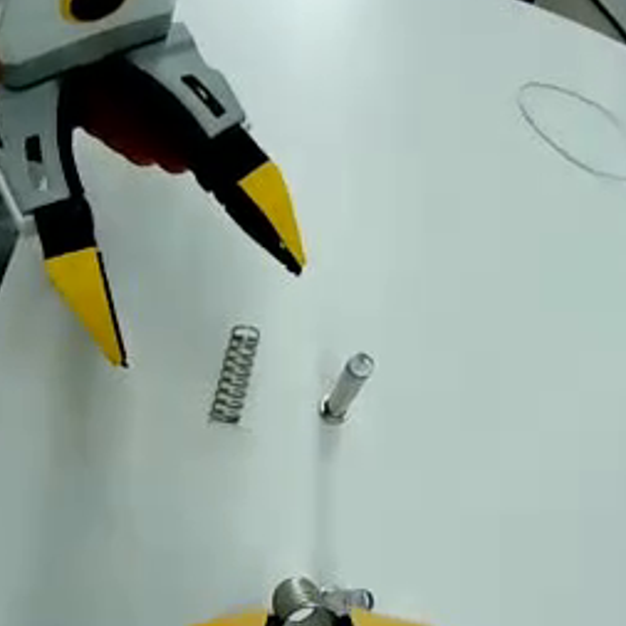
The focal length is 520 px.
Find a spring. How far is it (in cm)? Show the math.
Position in the image: (233, 387)
Edge pixels: (223, 422), (247, 328)
Size in pixels = sqrt((247 - 223)**2 + (422 - 328)**2) = 97 px
Physical size ~ 5.4 cm
Depth = focal length * physical size / size in pixels = 520 * 5.4 / 97 = 28.9 cm
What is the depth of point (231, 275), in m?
0.307
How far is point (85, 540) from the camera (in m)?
0.231
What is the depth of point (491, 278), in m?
0.342
